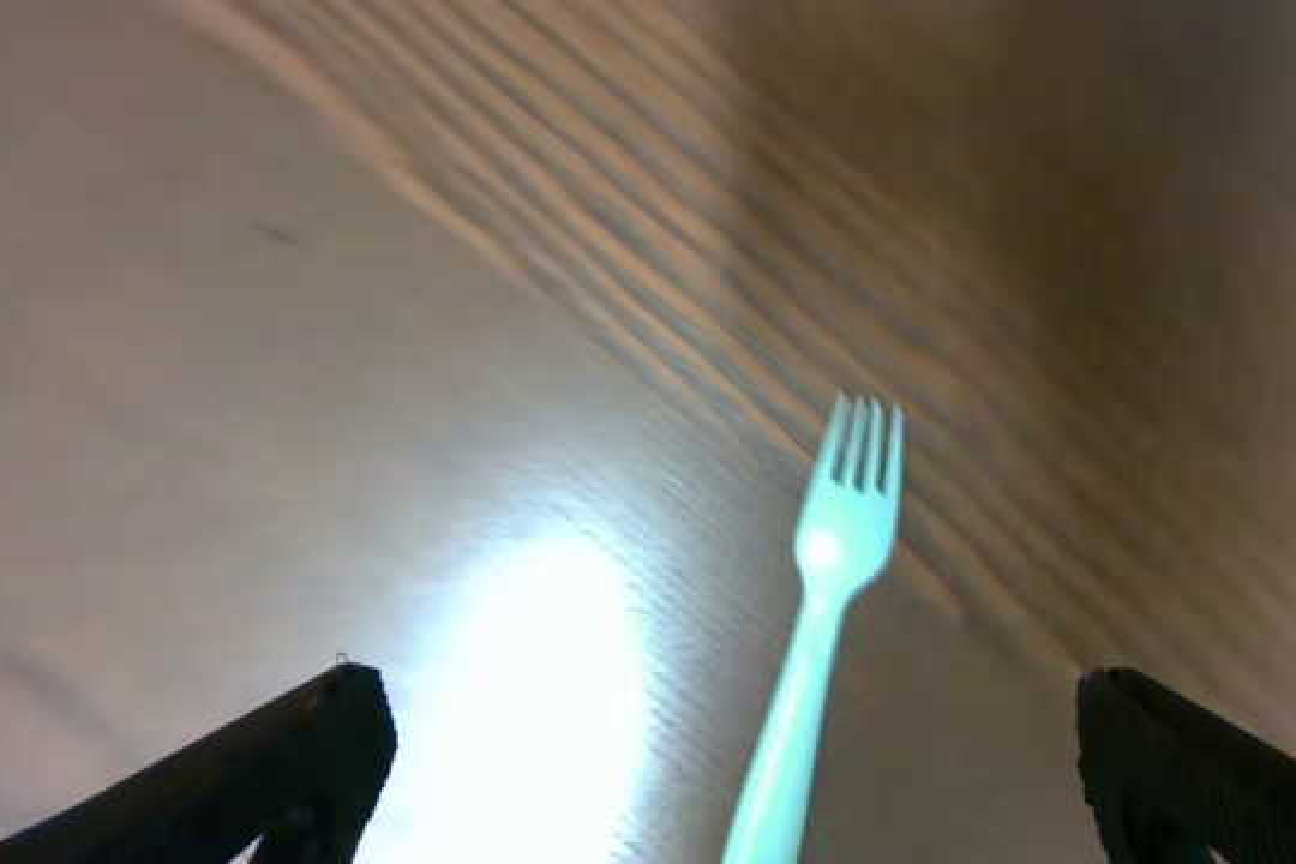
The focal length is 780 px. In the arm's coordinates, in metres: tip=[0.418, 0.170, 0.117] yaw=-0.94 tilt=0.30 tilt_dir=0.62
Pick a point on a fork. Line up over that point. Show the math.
Fork: pixel (846, 531)
Where the gripper would land: (721, 485)
Offset right in the picture ~ 0.035 m
Offset up in the picture ~ -0.012 m
Picture right, in the arm's axes = (cos(yaw), sin(yaw)) = (cos(-0.94), sin(-0.94)) = (0.590, -0.808)
Picture up, in the arm's axes = (-sin(yaw), cos(yaw)) = (0.808, 0.590)
Move = offset right * picture right + offset up * picture up = 0.035 * (0.590, -0.808) + (-0.012) * (0.808, 0.590) = (0.011, -0.035) m
New position = tip + move = (0.418, 0.170) + (0.011, -0.035) = (0.429, 0.135) m
Length of the move = sqrt(0.011**2 + (-0.035)**2) = 0.037 m
Lined up to begin with (within 0.02 m)? 0.037 >= 0.02, so no
